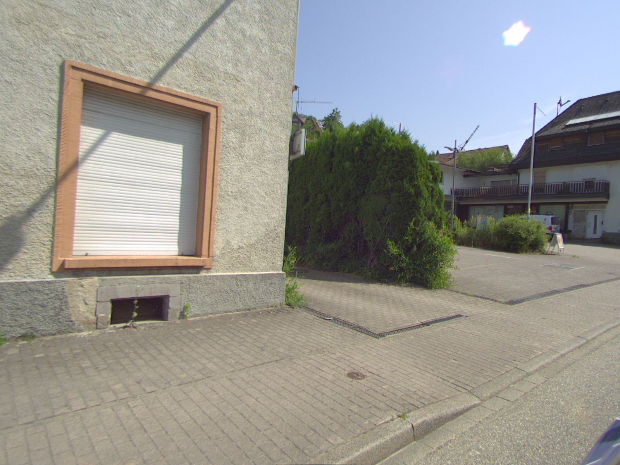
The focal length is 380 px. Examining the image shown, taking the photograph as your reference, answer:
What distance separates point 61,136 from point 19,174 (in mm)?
553

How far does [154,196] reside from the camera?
5.15 metres

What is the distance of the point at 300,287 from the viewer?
7.76m

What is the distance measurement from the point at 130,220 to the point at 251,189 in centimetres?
174

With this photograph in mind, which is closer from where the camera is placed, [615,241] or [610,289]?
[610,289]

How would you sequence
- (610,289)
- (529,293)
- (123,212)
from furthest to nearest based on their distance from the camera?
(610,289) > (529,293) > (123,212)

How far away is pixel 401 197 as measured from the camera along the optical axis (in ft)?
29.0

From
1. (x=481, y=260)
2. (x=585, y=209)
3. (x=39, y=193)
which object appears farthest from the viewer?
(x=585, y=209)

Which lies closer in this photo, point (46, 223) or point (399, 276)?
point (46, 223)

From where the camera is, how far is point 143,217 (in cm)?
507

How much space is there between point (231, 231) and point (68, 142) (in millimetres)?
2258

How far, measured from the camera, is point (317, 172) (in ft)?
36.2

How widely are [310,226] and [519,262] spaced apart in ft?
24.7

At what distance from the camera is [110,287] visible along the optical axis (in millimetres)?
4611

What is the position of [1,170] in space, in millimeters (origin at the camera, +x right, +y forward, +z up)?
(-3105, 3947, 600)

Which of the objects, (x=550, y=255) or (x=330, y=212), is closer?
(x=330, y=212)

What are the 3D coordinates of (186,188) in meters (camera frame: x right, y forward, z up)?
(-1.73, 5.43, 0.60)

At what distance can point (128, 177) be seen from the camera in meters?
4.92

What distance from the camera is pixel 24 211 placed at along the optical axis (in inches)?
161

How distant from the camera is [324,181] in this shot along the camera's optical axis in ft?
35.5

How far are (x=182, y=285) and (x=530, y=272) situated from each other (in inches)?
399

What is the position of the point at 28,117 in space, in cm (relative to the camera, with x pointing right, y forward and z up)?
(-294, 409, 116)

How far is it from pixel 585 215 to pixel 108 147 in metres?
34.5
